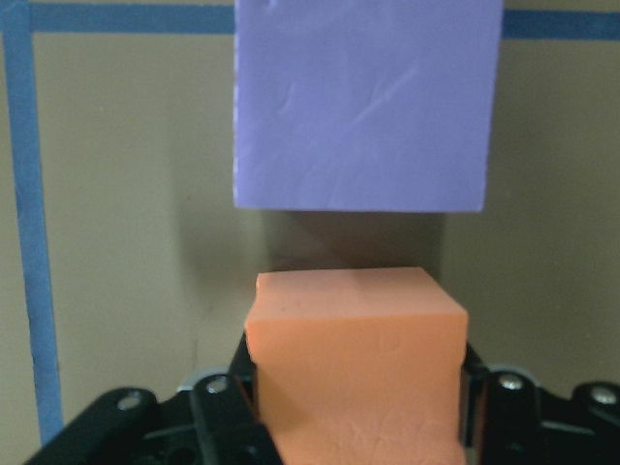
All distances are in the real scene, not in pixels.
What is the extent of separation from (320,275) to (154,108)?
8.5 cm

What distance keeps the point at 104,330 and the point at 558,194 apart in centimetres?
18.3

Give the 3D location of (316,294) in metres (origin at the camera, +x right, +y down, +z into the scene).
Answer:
(-0.001, 0.019, 0.140)

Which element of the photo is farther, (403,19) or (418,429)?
(418,429)

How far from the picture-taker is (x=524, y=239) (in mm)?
175

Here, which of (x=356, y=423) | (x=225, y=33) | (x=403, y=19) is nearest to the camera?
(x=403, y=19)

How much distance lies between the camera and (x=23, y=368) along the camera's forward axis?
0.18m

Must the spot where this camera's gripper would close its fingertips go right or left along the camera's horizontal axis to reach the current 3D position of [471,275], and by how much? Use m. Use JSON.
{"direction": "right", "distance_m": 0.048}

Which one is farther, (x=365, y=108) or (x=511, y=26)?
(x=511, y=26)

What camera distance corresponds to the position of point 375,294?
138 millimetres

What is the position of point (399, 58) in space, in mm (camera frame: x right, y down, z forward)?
(19, -40, 105)

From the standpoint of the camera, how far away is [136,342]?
179 mm

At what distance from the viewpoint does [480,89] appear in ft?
0.35

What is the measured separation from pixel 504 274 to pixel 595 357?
0.05 m

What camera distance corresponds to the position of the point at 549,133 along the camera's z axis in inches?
6.62

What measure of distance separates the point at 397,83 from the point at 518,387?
0.250 feet

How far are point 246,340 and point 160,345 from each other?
0.06 metres

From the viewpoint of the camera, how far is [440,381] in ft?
0.38

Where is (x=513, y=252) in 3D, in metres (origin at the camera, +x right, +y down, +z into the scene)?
(0.076, 0.008, 0.176)

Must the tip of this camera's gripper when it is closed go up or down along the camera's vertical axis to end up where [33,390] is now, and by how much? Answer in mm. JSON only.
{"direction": "down", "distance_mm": 26}

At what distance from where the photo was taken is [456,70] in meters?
0.11

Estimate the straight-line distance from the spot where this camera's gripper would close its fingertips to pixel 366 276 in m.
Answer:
0.02

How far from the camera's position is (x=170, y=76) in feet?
0.53

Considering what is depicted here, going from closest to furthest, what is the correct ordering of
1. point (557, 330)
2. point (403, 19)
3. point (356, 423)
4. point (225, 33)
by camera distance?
point (403, 19), point (356, 423), point (225, 33), point (557, 330)

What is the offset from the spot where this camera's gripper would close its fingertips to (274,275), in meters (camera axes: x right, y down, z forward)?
(-0.027, -0.023, 0.004)
